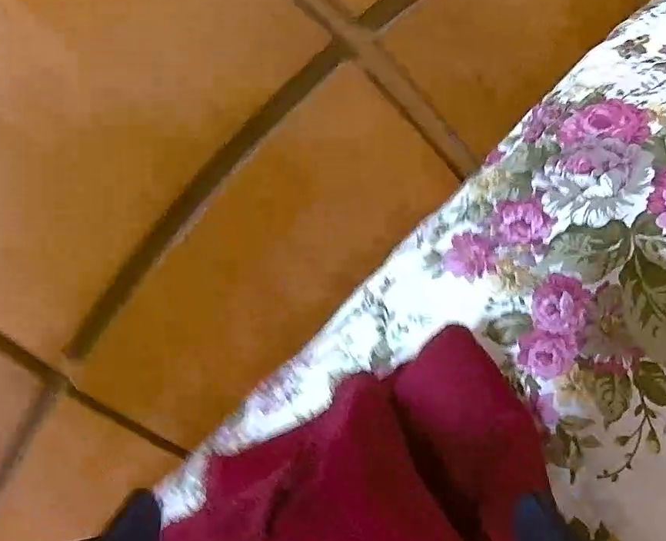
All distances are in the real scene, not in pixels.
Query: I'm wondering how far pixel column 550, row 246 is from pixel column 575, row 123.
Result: 10.9 centimetres
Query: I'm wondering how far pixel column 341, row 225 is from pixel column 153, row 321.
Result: 18.2 centimetres
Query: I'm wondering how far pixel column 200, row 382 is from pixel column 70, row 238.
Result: 18.0 centimetres
